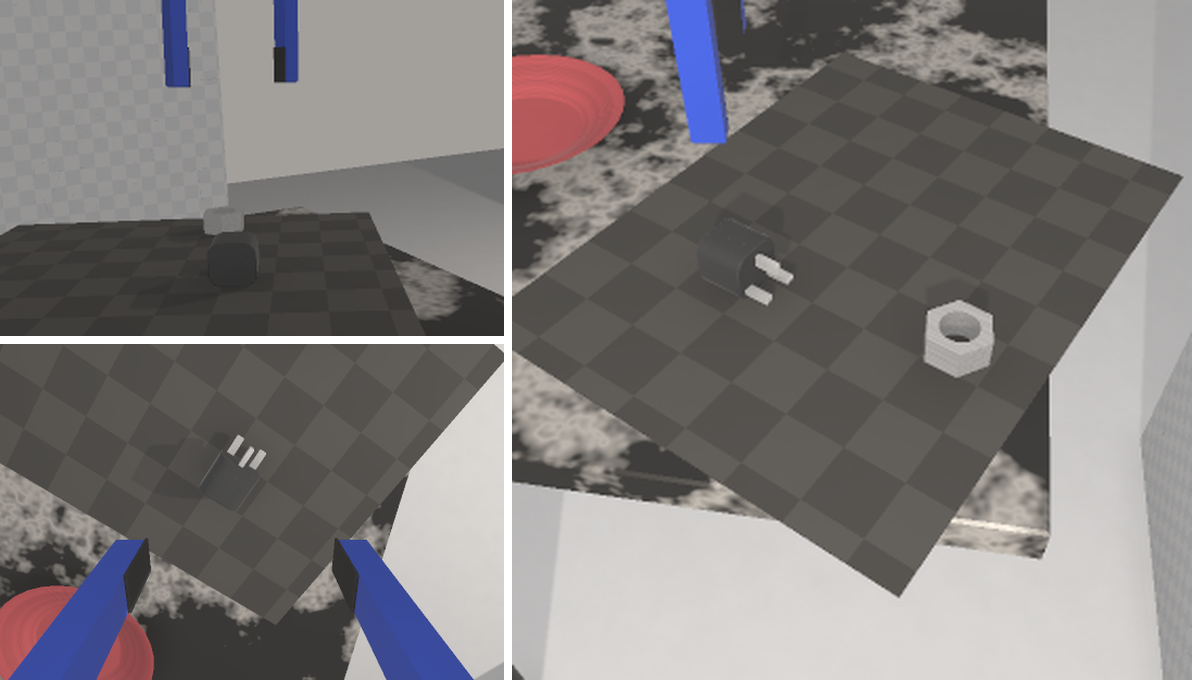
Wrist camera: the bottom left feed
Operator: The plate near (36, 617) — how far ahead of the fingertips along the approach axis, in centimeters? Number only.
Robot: 14.8
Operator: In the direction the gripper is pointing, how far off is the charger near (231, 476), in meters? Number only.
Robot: 0.116
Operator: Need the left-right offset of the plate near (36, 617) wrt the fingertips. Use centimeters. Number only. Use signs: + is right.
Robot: -20.7
